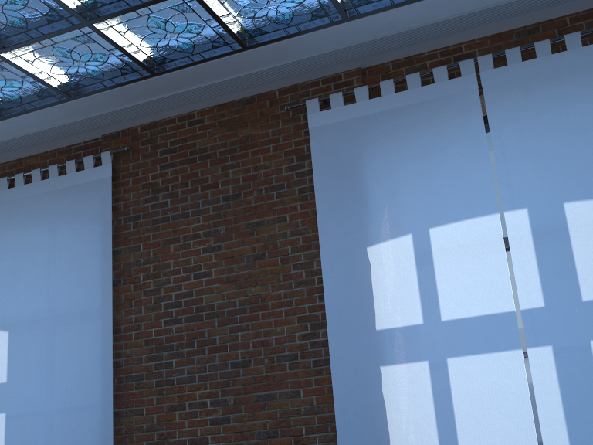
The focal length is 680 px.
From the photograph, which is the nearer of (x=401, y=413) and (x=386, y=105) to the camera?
(x=401, y=413)

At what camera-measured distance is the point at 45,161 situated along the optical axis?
21.1ft

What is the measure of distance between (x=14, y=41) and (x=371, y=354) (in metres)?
3.22

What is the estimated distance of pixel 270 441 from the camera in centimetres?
490

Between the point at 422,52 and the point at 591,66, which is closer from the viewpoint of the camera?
the point at 591,66

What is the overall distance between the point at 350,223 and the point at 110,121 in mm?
2353

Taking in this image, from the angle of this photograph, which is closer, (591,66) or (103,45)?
(591,66)

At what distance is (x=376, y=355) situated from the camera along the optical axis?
4.67 metres

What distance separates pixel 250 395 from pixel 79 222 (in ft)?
7.13

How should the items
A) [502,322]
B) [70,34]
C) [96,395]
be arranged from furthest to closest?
[96,395] → [70,34] → [502,322]

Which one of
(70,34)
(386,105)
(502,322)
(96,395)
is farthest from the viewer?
(96,395)

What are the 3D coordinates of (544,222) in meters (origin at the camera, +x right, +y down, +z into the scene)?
(1.64, 0.00, 4.45)

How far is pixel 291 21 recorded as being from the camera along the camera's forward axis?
15.5 ft

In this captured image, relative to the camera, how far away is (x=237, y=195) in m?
5.51

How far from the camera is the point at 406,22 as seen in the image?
480 cm

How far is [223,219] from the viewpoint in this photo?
5.50 metres

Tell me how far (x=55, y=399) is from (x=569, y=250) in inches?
162

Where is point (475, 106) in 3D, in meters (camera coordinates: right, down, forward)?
(1.27, -0.83, 4.83)

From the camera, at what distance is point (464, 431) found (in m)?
4.33

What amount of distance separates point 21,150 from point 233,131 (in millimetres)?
2112

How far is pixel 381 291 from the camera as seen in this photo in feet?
15.6

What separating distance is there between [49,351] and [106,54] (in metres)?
2.48

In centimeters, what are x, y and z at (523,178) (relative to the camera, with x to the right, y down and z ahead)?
(154, -30, 457)
